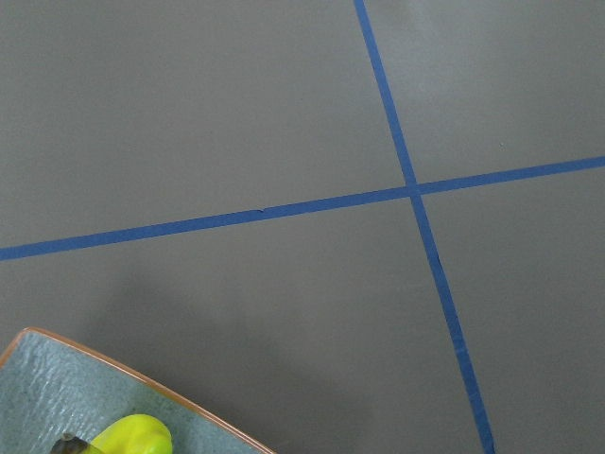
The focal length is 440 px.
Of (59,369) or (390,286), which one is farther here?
(390,286)

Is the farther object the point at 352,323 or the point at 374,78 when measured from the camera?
the point at 374,78

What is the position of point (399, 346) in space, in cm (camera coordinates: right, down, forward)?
(7.6, 9.2, 34.5)

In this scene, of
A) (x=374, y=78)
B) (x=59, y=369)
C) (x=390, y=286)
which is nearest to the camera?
(x=59, y=369)

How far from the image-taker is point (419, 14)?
44.7cm

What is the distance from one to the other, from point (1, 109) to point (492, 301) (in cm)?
44.9

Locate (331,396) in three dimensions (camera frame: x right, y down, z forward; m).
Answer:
(0.022, 0.126, 0.329)

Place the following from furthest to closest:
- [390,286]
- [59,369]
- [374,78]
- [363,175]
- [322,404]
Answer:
[374,78], [363,175], [390,286], [322,404], [59,369]

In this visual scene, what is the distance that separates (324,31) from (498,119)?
188 millimetres

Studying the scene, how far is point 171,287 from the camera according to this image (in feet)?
1.128

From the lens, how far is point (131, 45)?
16.03 inches

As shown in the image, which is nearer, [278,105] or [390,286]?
[390,286]

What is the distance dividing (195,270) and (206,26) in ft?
0.778

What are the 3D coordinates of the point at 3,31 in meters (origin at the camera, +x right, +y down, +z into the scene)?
(-0.275, -0.182, 0.400)

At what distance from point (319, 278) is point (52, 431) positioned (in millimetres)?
207

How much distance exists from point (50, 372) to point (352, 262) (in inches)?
8.85

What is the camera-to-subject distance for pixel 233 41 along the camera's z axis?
1.371 feet

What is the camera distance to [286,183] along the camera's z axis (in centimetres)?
37.8

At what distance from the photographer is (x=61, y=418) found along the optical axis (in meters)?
0.268

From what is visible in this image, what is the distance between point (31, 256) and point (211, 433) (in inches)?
7.94

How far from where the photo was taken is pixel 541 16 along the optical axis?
0.461 metres

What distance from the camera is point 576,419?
0.339 metres

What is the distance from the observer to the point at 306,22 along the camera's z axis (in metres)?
0.432
